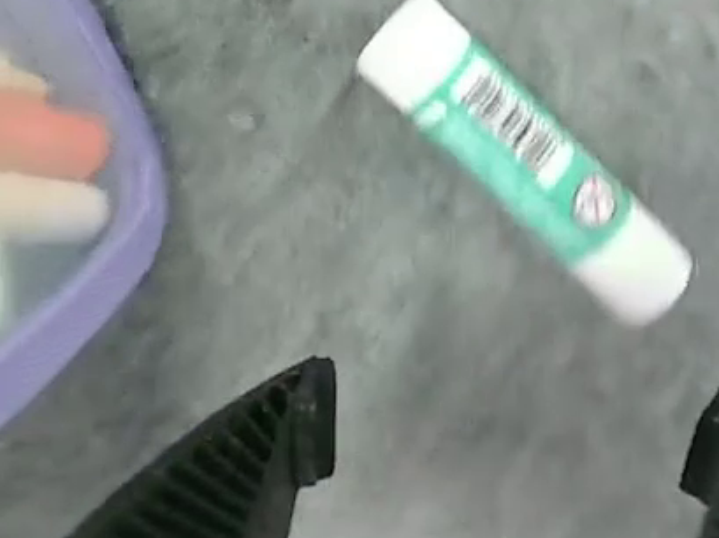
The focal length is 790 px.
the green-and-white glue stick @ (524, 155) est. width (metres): 0.02
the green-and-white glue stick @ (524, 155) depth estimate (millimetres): 157
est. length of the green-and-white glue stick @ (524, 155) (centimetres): 8
